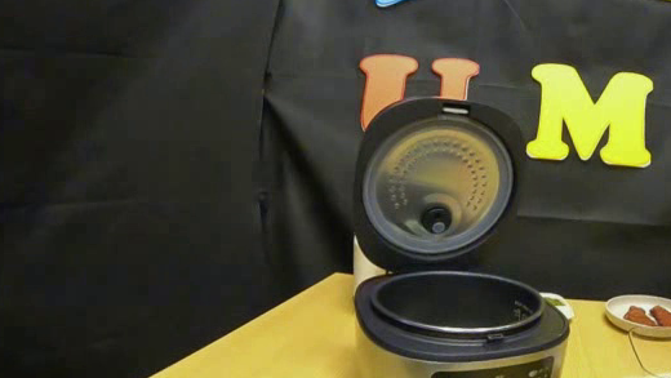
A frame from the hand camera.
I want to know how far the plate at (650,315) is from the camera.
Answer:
58.4 cm
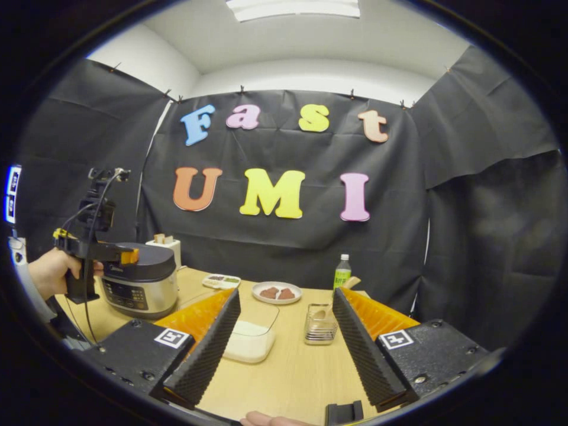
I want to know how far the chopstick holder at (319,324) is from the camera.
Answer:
38.5 cm
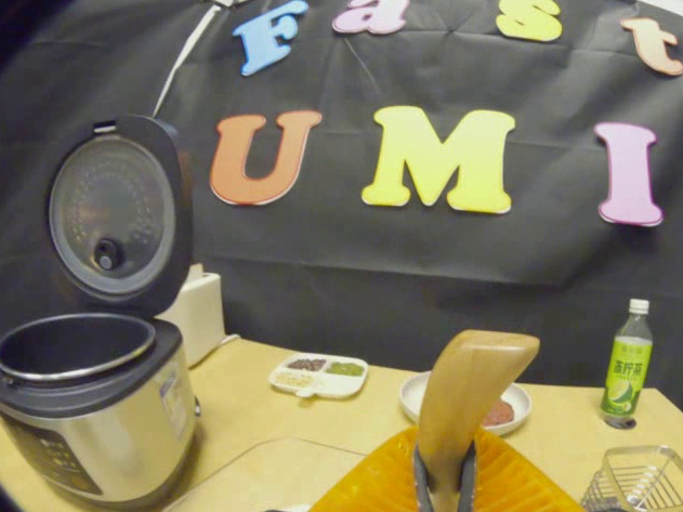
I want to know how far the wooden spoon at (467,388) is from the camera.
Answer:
9.5 cm
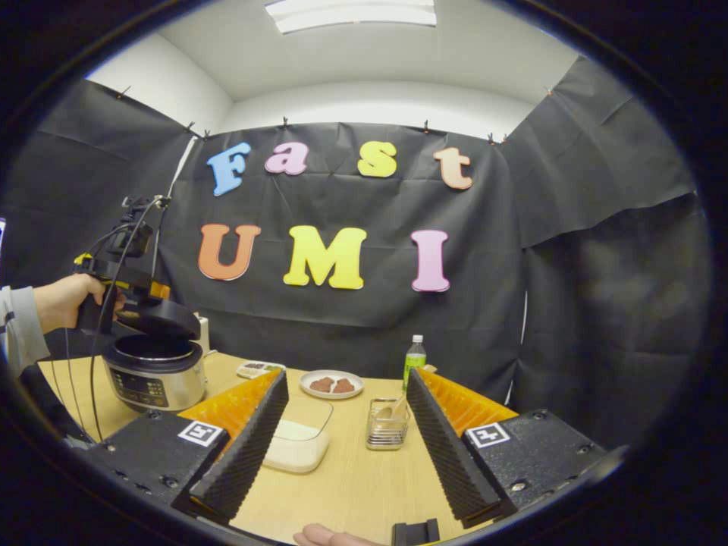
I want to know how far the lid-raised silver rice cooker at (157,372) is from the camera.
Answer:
28.8 cm
